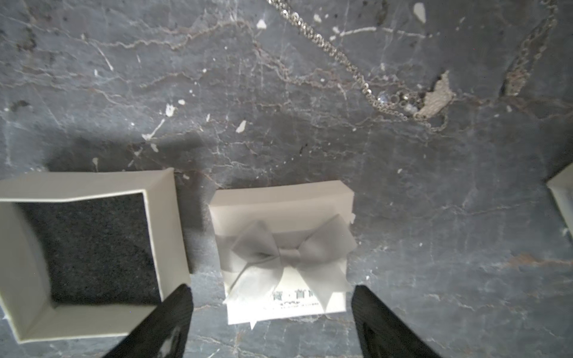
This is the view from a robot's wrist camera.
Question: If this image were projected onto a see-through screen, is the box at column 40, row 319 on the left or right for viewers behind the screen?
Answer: Right.

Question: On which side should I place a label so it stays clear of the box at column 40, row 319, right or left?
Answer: Right.

